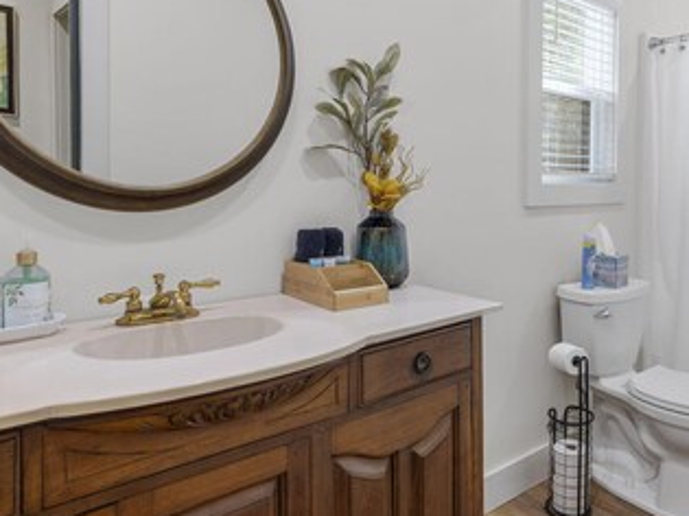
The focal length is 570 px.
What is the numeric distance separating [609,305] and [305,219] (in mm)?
1233

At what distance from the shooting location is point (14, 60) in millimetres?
1234

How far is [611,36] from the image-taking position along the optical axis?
2.28 meters

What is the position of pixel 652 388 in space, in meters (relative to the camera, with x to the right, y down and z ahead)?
(1.11, 0.46, 1.94)

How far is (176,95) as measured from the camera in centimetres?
139

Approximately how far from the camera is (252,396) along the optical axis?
103 cm

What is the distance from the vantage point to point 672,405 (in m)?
1.83

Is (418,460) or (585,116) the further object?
(585,116)

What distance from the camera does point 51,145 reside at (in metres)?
1.27

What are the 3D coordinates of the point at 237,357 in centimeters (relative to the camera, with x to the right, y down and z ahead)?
(-17, 16, 104)

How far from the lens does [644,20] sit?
2.39 meters

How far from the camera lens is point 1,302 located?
1180mm

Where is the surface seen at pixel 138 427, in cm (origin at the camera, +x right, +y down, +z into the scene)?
(-29, 24, 94)

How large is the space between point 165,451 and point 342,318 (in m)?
0.44

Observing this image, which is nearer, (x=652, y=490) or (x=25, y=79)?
(x=25, y=79)

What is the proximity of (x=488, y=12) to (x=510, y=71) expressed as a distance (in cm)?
23

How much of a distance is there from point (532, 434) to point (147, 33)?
187cm

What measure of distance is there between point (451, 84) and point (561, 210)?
76cm

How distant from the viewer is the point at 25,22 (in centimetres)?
124

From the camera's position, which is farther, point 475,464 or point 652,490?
point 652,490

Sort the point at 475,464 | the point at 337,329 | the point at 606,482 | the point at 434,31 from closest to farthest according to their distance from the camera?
1. the point at 337,329
2. the point at 475,464
3. the point at 434,31
4. the point at 606,482

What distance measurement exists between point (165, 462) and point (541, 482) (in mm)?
1726

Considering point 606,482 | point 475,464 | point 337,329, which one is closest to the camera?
point 337,329
